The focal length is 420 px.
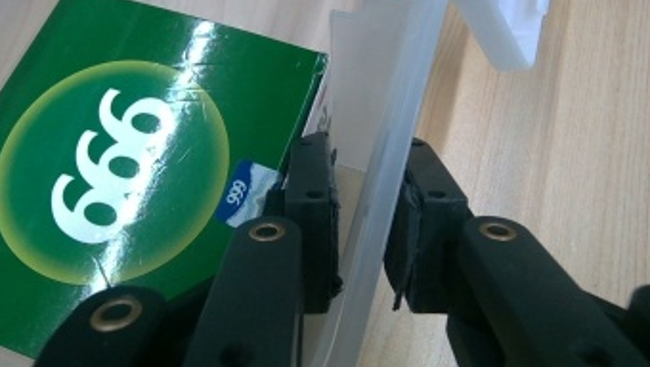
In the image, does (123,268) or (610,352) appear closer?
(610,352)

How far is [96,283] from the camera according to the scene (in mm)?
88

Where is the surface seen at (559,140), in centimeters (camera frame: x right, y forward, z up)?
(10.2, 17.8, 1.9)

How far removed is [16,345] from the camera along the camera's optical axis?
0.280 feet

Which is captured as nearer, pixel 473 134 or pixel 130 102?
pixel 130 102

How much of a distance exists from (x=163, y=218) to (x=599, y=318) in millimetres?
82

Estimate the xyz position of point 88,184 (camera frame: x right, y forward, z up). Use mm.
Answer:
(-54, 94, 0)

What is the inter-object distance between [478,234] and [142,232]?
0.07 metres

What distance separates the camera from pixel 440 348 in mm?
153

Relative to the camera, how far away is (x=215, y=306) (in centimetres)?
5.7

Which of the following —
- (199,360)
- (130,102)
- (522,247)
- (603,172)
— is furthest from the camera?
(603,172)

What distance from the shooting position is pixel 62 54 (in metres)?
0.10

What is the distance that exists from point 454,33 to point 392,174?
0.468 feet

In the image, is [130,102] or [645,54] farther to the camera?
[645,54]

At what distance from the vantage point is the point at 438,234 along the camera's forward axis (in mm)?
80

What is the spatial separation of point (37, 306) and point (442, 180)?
0.290 ft

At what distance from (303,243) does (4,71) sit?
0.20 meters

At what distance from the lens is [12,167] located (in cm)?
9.6

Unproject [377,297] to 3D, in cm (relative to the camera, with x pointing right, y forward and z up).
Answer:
(2.0, 16.0, -4.4)

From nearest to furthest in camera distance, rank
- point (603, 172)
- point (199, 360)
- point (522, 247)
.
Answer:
point (199, 360) < point (522, 247) < point (603, 172)

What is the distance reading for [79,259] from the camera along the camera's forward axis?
90 millimetres

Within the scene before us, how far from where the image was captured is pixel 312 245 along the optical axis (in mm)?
78
